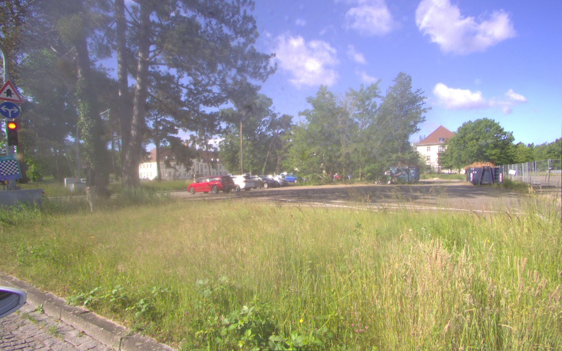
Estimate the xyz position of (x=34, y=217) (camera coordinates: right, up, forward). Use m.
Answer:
(-6.73, -0.96, 7.83)

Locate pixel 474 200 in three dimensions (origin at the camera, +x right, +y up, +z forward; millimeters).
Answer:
(9116, -870, 13526)

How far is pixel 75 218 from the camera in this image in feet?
27.4

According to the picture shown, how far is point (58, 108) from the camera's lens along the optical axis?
3671 cm

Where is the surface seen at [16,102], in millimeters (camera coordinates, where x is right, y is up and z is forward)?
(-9900, 2821, 10742)

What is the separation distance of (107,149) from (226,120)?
7.04 meters

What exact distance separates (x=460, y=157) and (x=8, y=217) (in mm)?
79467

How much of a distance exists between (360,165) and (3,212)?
27074 mm

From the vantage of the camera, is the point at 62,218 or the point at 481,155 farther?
the point at 481,155

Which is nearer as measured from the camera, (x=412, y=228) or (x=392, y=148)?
(x=412, y=228)

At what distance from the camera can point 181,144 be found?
43.2 m

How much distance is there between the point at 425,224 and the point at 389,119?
24834 mm

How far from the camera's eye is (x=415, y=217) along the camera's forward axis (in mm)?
5384

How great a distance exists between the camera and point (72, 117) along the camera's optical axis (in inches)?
1417

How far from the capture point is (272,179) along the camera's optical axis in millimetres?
31104

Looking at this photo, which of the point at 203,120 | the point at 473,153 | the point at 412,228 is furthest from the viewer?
the point at 473,153

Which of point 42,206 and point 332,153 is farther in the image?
point 332,153

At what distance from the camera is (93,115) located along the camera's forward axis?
13222 millimetres

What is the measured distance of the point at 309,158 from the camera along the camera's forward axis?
3288 centimetres

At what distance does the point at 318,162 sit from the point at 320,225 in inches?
1069

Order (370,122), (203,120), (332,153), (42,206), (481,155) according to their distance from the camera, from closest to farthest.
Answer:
(42,206) → (203,120) → (332,153) → (370,122) → (481,155)

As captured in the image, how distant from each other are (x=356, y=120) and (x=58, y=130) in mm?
35939

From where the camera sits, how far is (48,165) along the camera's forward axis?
1395 inches
